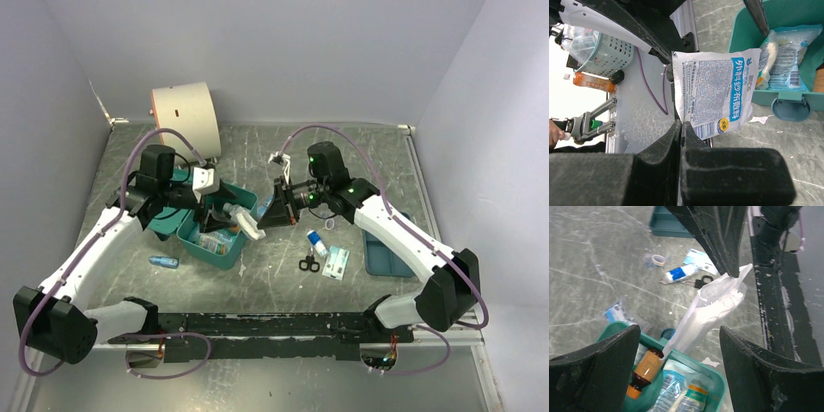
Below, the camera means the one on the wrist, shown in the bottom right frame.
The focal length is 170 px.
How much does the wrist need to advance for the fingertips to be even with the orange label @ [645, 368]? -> 4.0 cm.
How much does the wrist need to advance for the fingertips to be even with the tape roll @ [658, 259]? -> 33.6 cm.
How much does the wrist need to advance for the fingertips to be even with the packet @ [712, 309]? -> 1.2 cm.
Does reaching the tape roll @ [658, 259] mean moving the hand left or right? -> Left.
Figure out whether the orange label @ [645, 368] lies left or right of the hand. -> Left.
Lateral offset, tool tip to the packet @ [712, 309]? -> 2.1 cm to the right.
